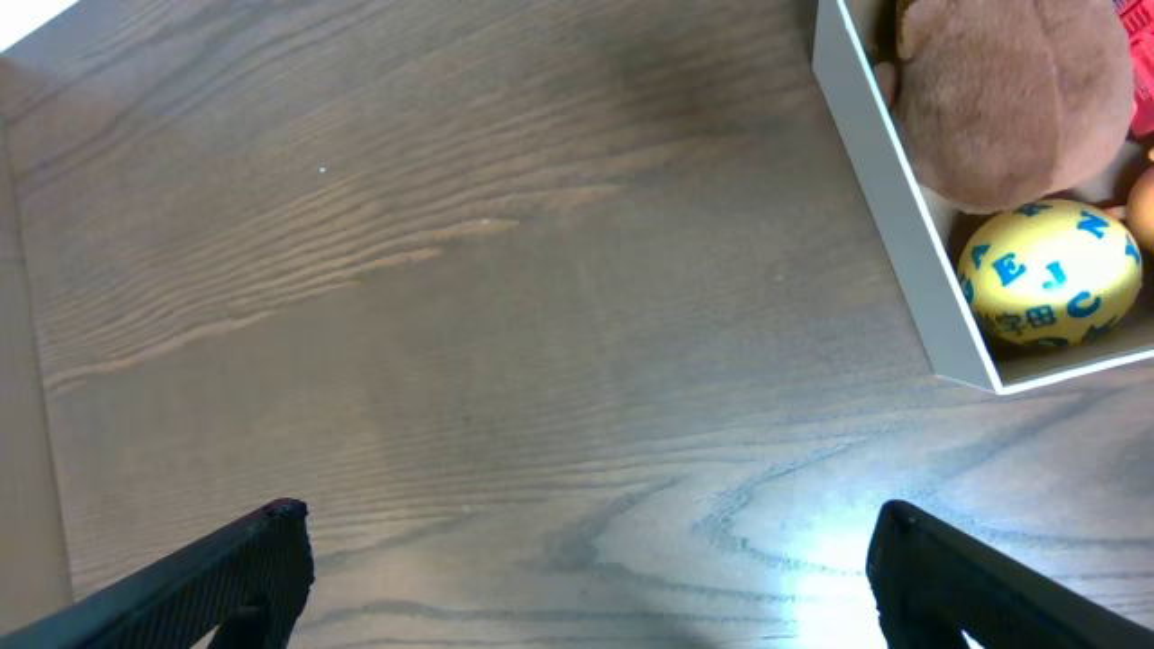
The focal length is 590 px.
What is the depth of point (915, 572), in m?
0.08
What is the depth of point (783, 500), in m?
0.33
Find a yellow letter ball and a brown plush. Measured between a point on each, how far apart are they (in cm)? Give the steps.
Yellow letter ball: at (1052, 260), depth ~ 23.9 cm
Brown plush: at (1012, 105), depth ~ 22.2 cm
Offset across the image ~ 6.4 cm
Depth offset = 23.9 - 22.2 = 1.7 cm
Distance = sqrt(offset across the image**2 + depth offset**2) = sqrt(6.4**2 + 1.7**2) = 6.6 cm
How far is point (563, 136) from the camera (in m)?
0.38
